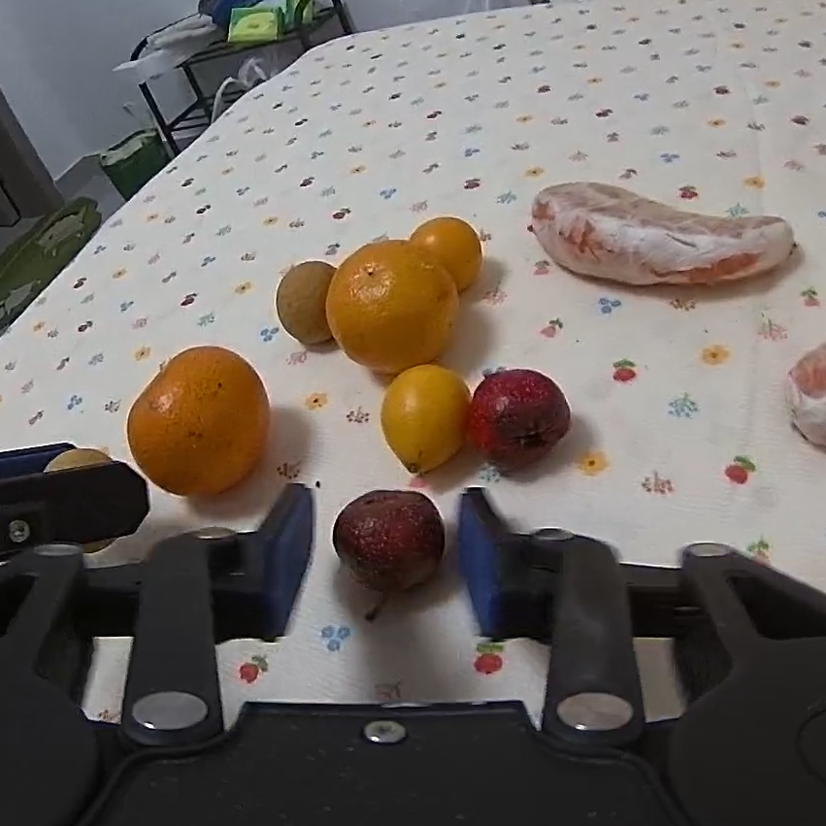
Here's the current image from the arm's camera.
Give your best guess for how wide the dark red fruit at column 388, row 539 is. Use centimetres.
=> approximately 2.5 centimetres
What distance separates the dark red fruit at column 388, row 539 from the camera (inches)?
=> approximately 6.1 inches
